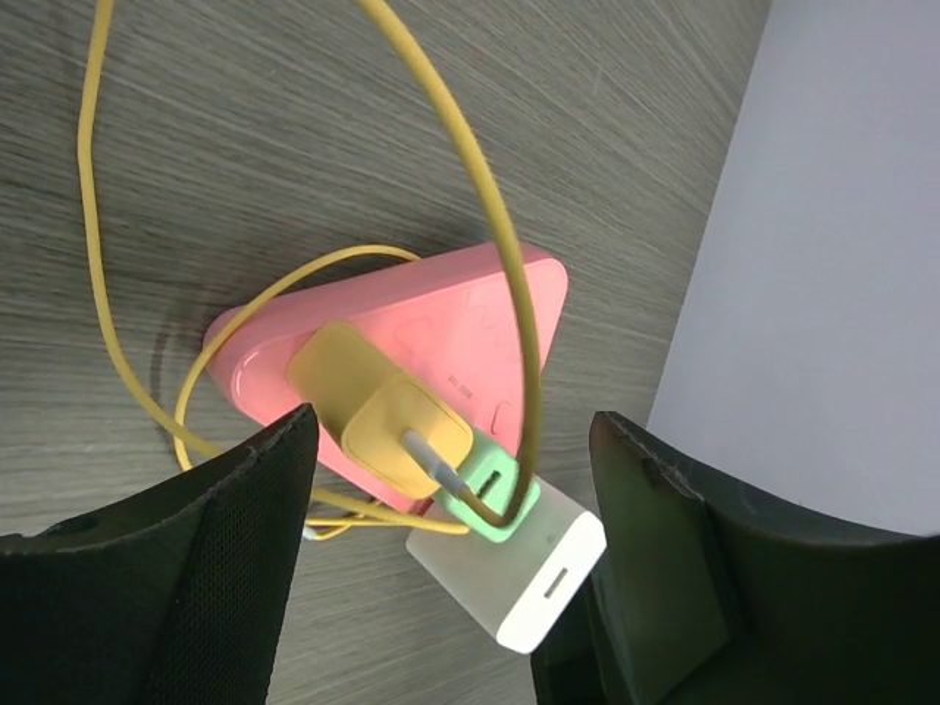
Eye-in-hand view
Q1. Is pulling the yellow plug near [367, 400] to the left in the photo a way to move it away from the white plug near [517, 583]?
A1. yes

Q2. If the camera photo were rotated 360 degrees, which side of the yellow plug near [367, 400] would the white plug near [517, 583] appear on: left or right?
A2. right

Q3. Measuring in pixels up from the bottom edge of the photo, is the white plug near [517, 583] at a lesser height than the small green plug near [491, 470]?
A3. yes

